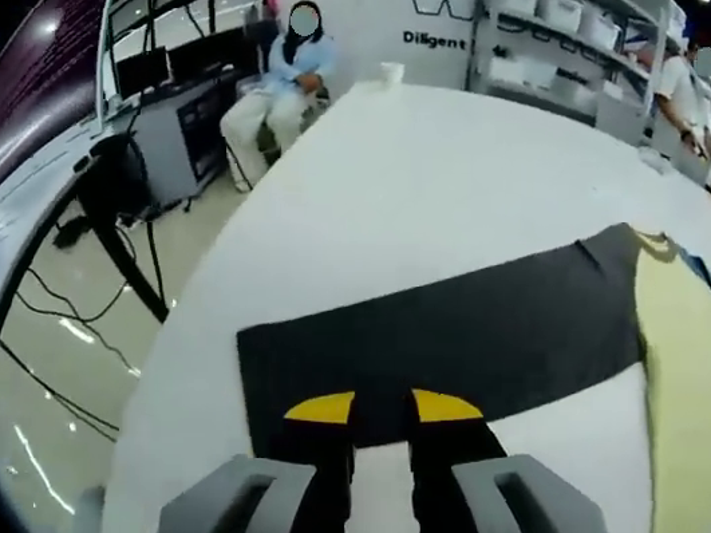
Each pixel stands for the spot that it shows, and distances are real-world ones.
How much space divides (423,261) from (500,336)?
0.089 metres

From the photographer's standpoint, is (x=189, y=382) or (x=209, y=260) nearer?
(x=189, y=382)

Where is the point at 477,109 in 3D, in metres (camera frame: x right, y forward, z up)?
(0.301, 0.596, 0.402)

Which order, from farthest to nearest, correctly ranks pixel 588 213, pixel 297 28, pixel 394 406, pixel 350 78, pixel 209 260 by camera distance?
pixel 350 78 → pixel 297 28 → pixel 588 213 → pixel 209 260 → pixel 394 406

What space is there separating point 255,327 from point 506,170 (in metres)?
0.377

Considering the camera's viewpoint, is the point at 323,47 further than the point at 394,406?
Yes

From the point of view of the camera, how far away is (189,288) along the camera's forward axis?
22.1 centimetres

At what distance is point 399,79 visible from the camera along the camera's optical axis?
2.107 feet

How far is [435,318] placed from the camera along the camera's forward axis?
195 mm

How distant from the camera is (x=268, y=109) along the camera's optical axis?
1.505 meters

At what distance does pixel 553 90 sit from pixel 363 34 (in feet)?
5.461

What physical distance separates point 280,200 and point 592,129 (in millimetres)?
1088

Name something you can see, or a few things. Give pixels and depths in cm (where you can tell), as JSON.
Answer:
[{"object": "white counter", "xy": [403, 198], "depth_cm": 29.9}, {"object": "white wall", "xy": [390, 11]}, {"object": "dark template", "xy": [443, 332], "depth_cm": 18.6}]

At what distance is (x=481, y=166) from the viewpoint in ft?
1.176

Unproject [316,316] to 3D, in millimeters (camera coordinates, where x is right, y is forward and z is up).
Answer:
(-28, 200, -36)

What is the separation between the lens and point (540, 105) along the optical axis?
5.553ft

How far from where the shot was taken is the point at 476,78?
1.687m

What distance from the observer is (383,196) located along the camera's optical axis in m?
0.303
